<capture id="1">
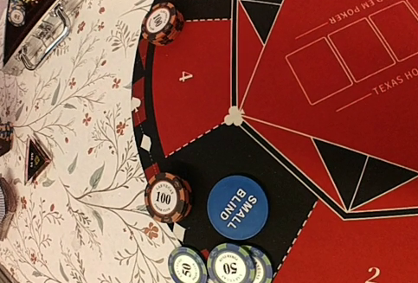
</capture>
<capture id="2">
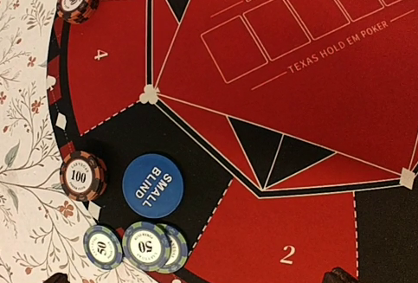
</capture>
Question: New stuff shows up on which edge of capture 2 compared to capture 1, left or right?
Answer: right

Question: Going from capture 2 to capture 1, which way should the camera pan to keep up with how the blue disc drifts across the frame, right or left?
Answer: right

